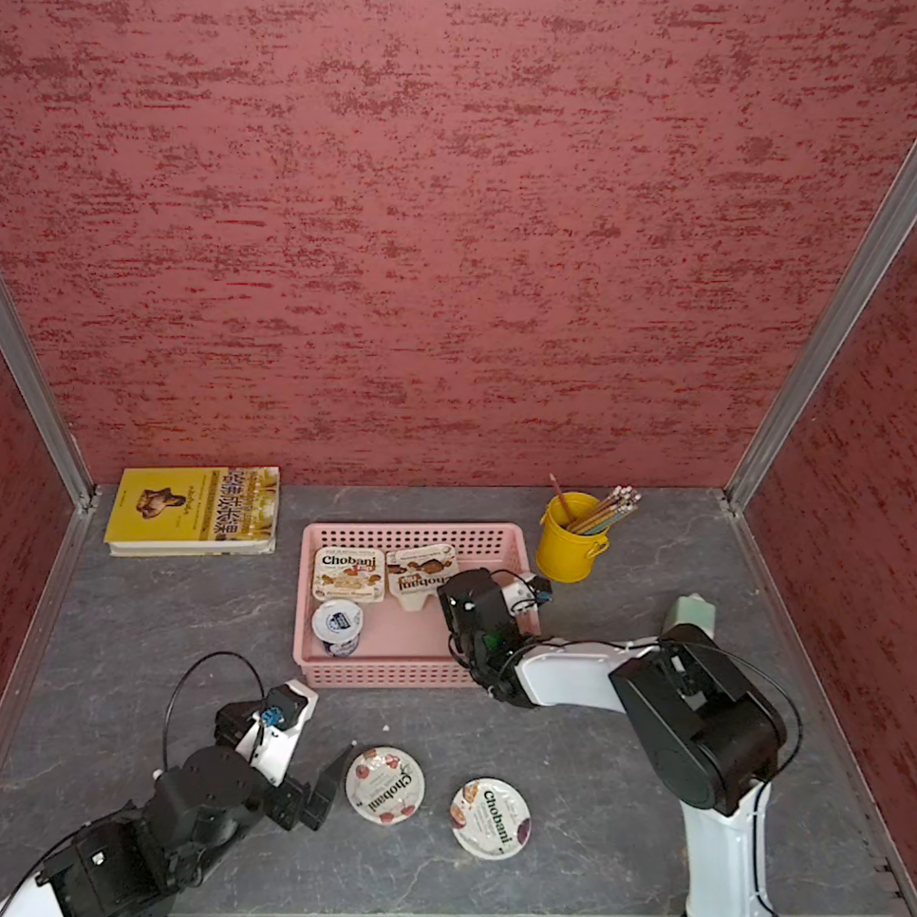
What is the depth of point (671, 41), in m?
0.740
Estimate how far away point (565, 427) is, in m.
1.167
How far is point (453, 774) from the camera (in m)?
0.909
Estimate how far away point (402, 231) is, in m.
0.897
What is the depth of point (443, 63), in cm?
75.6
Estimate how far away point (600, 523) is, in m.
1.022
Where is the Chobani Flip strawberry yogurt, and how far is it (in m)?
(339, 572), 1.062 m
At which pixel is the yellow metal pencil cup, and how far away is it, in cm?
(566, 554), 106.1 cm
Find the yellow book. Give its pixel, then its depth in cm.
(155, 511), 115.1 cm
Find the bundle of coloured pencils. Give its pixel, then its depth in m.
(620, 502), 0.992 m
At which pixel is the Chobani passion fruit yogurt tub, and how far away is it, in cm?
(492, 816), 81.8 cm
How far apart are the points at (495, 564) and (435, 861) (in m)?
0.467
